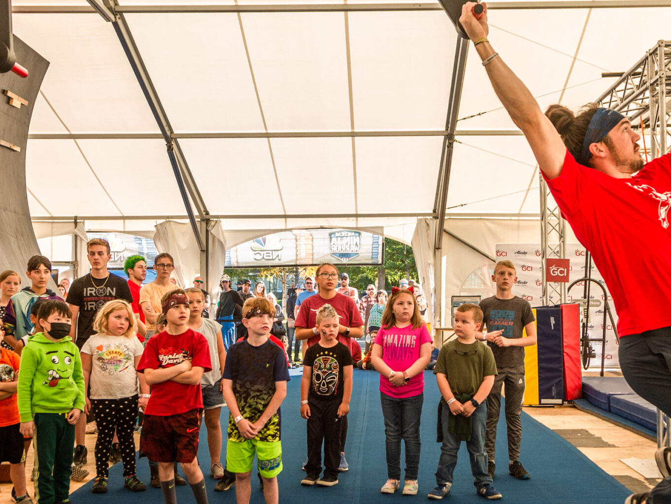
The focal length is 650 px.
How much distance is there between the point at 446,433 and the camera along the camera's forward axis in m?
4.29

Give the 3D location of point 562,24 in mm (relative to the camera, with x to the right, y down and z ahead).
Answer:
(3402, -3374, 9691)

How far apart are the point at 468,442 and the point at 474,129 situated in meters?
8.35

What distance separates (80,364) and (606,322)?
9.02 meters

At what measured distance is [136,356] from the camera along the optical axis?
443cm

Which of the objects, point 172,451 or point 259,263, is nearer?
point 172,451

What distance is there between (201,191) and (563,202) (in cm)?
1181

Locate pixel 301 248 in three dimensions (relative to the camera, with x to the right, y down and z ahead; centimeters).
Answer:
(-75, -5, 1500)

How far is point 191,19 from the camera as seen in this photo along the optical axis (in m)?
10.2

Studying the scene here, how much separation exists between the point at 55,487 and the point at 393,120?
29.6ft

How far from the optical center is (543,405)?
840 centimetres

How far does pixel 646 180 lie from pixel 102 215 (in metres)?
13.3

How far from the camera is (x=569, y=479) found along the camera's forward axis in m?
4.62

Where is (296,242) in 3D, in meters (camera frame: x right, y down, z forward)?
(-0.86, -0.20, 15.03)

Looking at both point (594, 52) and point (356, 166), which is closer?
point (594, 52)

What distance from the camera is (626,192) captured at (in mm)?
2013

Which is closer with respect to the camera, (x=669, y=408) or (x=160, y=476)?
(x=669, y=408)

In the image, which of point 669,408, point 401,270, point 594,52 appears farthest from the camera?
point 401,270

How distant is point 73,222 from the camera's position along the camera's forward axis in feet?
45.9

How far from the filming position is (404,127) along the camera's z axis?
11805mm

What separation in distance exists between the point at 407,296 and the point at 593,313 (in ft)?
27.3

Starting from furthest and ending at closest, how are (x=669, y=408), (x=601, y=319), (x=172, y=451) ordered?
(x=601, y=319) > (x=172, y=451) > (x=669, y=408)

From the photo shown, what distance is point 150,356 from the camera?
3825mm
